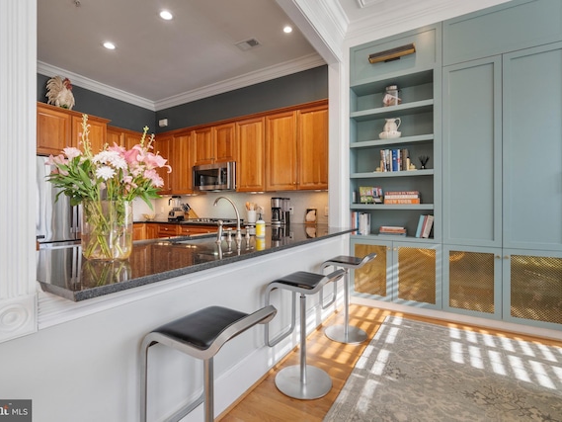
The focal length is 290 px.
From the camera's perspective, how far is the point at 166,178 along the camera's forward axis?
5.12m

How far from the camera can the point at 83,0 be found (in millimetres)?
2721

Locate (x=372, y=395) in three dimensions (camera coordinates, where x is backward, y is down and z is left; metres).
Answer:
(-1.76, 1.11, -0.55)

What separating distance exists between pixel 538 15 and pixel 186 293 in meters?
3.60

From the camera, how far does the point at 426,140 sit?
10.0 feet

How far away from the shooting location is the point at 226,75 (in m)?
4.35

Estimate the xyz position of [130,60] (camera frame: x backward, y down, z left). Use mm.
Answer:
(-3839, -1980, 1983)

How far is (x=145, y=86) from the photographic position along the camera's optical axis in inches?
184

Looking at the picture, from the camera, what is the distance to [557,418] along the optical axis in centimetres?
157

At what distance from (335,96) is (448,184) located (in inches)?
61.3

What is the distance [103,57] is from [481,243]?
4.87 m

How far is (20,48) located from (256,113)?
353 cm

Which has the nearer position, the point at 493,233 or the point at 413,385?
the point at 413,385

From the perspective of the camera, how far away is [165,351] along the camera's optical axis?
1.31 m

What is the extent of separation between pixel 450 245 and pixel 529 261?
607mm

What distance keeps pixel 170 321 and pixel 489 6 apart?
3.71 metres

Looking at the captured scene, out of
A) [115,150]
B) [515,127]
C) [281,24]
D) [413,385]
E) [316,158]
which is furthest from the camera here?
[316,158]

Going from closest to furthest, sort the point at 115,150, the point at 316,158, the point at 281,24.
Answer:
the point at 115,150, the point at 281,24, the point at 316,158

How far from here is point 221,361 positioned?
1.63m

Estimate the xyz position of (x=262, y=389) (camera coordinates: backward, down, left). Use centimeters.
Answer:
(-181, 111, 12)

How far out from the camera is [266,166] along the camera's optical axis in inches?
159

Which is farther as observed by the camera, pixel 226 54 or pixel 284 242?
pixel 226 54

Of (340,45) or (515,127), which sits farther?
(340,45)
